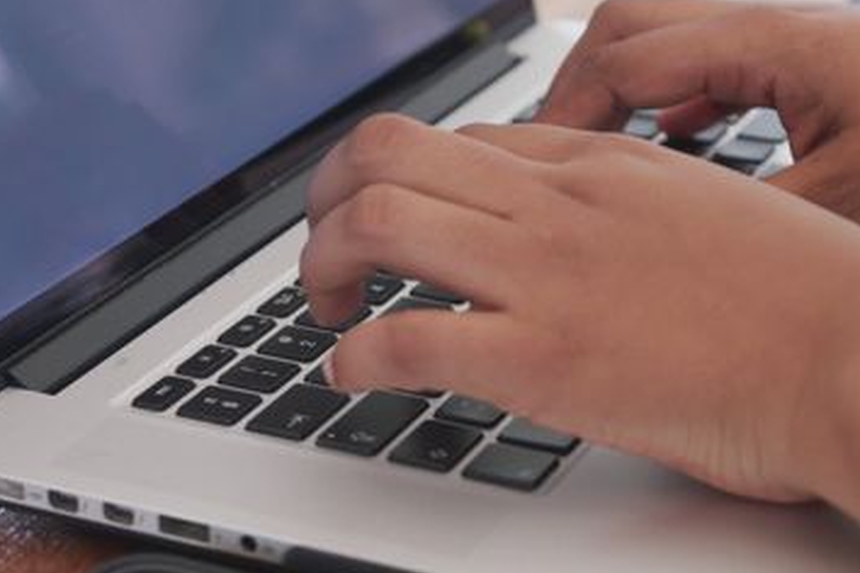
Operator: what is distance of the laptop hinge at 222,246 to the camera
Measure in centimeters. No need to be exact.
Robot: 87
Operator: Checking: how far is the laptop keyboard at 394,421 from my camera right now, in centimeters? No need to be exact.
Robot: 75
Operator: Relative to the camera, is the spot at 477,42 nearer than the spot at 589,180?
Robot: no
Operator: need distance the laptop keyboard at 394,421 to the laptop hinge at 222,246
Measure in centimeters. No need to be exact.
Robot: 14
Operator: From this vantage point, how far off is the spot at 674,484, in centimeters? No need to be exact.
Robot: 72
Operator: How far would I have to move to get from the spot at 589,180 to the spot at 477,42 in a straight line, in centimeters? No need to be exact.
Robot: 32
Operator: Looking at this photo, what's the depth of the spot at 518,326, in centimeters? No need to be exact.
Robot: 70
